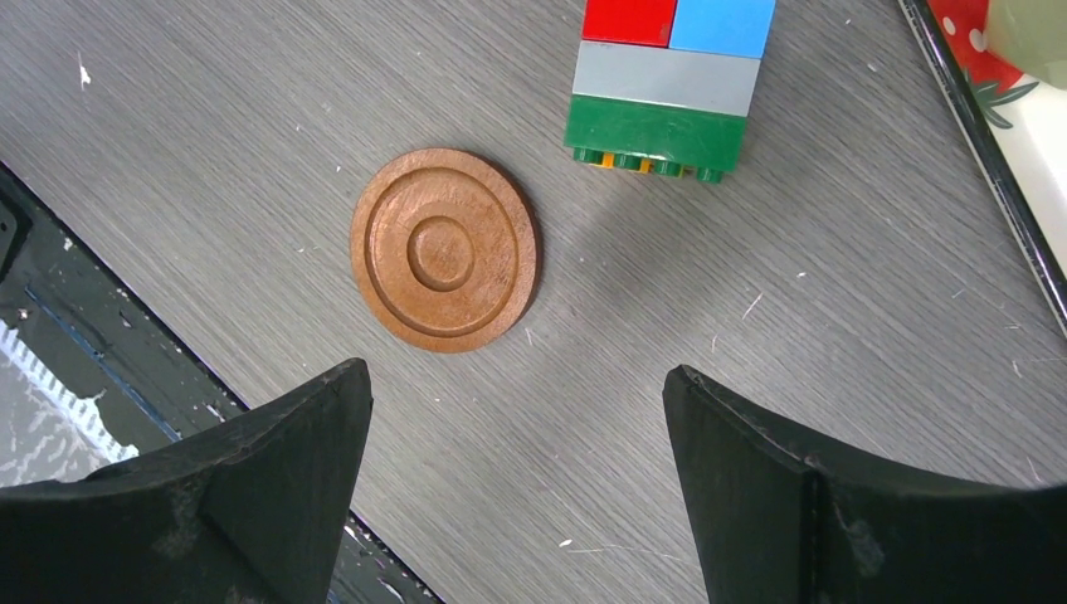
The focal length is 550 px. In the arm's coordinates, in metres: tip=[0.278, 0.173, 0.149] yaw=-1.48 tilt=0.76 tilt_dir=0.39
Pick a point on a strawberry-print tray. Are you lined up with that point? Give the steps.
Strawberry-print tray: pixel (1009, 110)
Where the gripper would land if it went straight down: (593, 303)
Error right in the picture ≈ 0.166 m
Error up in the picture ≈ 0.085 m
Picture right, in the arm's axes = (cos(yaw), sin(yaw)) = (cos(-1.48), sin(-1.48)) = (0.091, -0.996)
Picture up, in the arm's axes = (-sin(yaw), cos(yaw)) = (0.996, 0.091)
Move = error right × picture right + error up × picture up = 0.166 × (0.091, -0.996) + 0.085 × (0.996, 0.091) = (0.100, -0.158) m
Goal = tip + move = (0.278, 0.173) + (0.100, -0.158) = (0.378, 0.015) m
Length of the move = √(0.100² + (-0.158)²) = 0.187 m
Lined up (within 0.02 m)? 0.187 ≥ 0.02, so no
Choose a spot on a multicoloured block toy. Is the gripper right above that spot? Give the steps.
Multicoloured block toy: pixel (672, 50)
Where the gripper would land if it went straight down: (593, 303)
Error right in the picture ≈ 0.037 m
Error up in the picture ≈ 0.101 m
Picture right, in the arm's axes = (cos(yaw), sin(yaw)) = (cos(-1.48), sin(-1.48)) = (0.091, -0.996)
Picture up, in the arm's axes = (-sin(yaw), cos(yaw)) = (0.996, 0.091)
Move = error right × picture right + error up × picture up = 0.037 × (0.091, -0.996) + 0.101 × (0.996, 0.091) = (0.104, -0.028) m
Goal = tip + move = (0.278, 0.173) + (0.104, -0.028) = (0.382, 0.145) m
Length of the move = √(0.104² + (-0.028)²) = 0.108 m
Lined up (within 0.02 m)? 0.108 ≥ 0.02, so no
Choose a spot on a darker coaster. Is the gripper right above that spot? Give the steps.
Darker coaster: pixel (446, 257)
Where the gripper would land if it went straight down: (593, 303)
Error right in the picture ≈ -0.079 m
Error up in the picture ≈ 0.022 m
Picture right, in the arm's axes = (cos(yaw), sin(yaw)) = (cos(-1.48), sin(-1.48)) = (0.091, -0.996)
Picture up, in the arm's axes = (-sin(yaw), cos(yaw)) = (0.996, 0.091)
Move = error right × picture right + error up × picture up = -0.079 × (0.091, -0.996) + 0.022 × (0.996, 0.091) = (0.015, 0.081) m
Goal = tip + move = (0.278, 0.173) + (0.015, 0.081) = (0.293, 0.254) m
Length of the move = √(0.015² + 0.081²) = 0.082 m
Lined up (within 0.02 m)? 0.082 ≥ 0.02, so no
